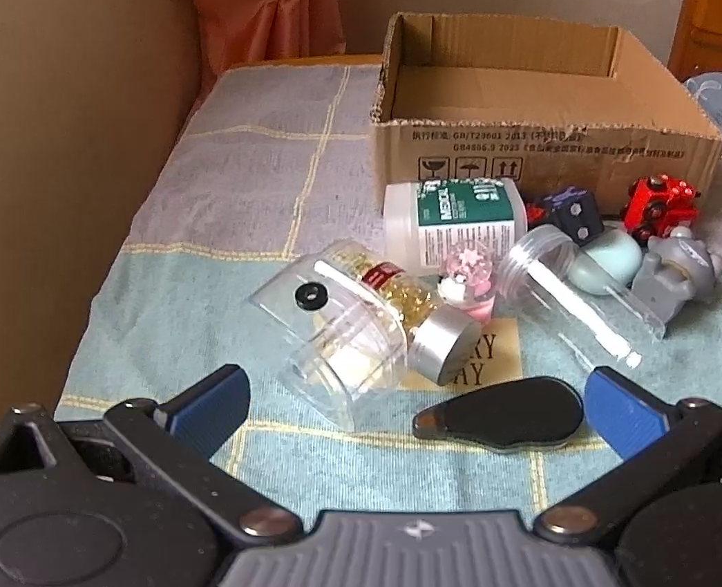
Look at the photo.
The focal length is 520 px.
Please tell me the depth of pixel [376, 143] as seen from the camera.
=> 12.4 in.
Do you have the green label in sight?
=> Yes.
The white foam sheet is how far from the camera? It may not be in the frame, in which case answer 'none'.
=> none
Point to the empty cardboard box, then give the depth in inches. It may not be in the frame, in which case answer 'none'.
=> [545, 151], 12.1 in
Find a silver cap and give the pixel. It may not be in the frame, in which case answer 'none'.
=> [444, 345]
